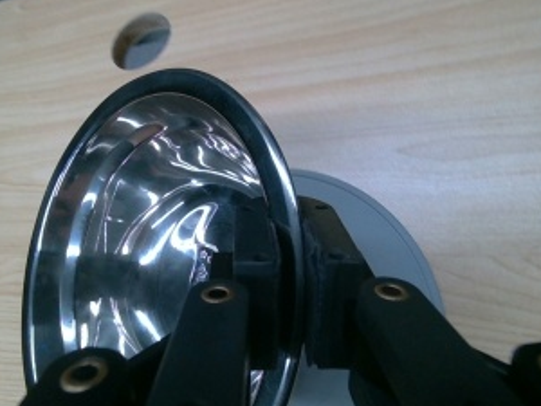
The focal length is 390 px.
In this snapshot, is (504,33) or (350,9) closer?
(504,33)

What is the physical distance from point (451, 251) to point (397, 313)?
128 millimetres

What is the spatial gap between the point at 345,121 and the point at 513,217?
0.297 ft

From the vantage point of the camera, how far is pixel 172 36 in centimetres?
27.1

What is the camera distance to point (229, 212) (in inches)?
6.12

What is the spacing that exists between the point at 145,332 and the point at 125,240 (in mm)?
41

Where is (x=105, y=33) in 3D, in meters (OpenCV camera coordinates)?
(-0.126, -0.130, 0.293)

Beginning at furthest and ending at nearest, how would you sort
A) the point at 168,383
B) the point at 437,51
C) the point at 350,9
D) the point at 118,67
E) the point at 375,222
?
the point at 118,67 → the point at 350,9 → the point at 437,51 → the point at 375,222 → the point at 168,383

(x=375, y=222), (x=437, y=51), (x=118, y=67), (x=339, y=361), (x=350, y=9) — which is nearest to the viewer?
(x=339, y=361)

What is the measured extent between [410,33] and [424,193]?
9.3 centimetres

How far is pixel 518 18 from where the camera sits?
203mm

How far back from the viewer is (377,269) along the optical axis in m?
0.179

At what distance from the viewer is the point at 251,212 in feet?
0.326

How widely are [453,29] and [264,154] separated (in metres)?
0.171

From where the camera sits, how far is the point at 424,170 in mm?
193

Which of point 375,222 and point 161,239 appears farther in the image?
point 375,222

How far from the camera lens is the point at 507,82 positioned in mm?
195

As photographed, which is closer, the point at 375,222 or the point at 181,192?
the point at 181,192

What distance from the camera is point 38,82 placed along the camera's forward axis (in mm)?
298

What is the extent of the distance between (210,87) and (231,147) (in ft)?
0.091

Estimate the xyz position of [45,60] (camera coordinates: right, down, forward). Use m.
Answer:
(-0.180, -0.115, 0.304)

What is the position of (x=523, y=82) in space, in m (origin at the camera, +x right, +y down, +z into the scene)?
(0.121, -0.058, 0.193)

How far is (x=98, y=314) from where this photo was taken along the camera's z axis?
0.551 feet
